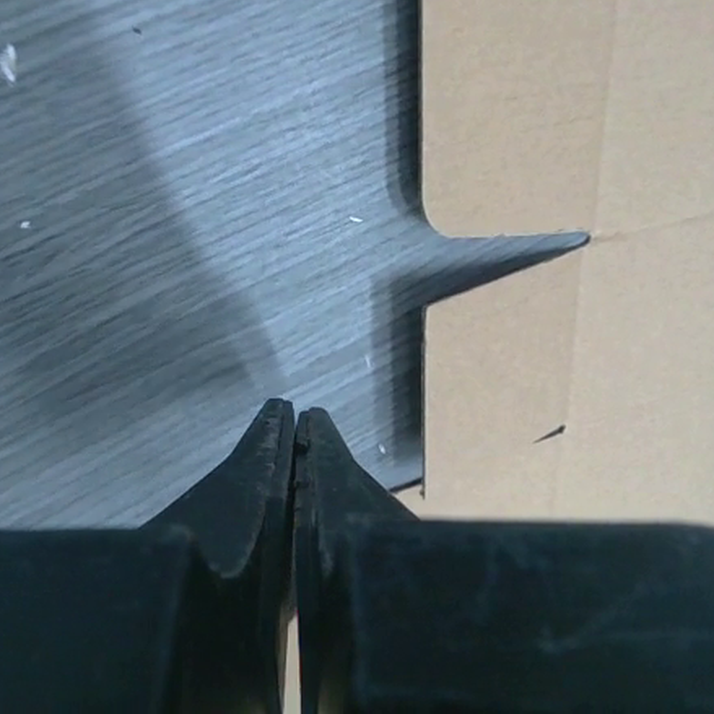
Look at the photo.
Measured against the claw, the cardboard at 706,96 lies right.
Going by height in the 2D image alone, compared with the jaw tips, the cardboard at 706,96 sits higher.
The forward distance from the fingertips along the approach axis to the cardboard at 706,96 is 83 millimetres.
